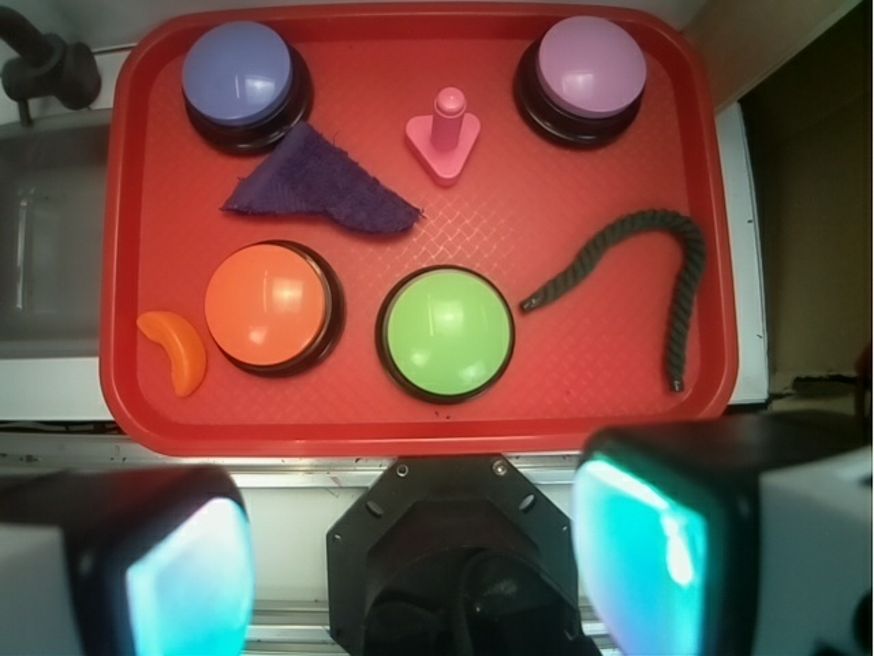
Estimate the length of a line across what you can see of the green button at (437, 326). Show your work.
Real size ≈ 8.4 cm
Edges: (397, 286), (493, 382)
Apparent size = √((493 - 397)² + (382 - 286)²) = 136 px
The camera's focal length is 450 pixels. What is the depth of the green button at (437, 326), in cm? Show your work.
Depth = focal length × real size / apparent size = 450 × 8.4 / 136 = 27.8 cm
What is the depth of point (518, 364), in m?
0.30
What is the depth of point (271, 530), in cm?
30.5
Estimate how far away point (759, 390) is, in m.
0.31
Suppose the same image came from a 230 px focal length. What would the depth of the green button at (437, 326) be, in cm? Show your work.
Depth = focal length × real size / apparent size = 230 × 8.4 / 136 = 14.2 cm
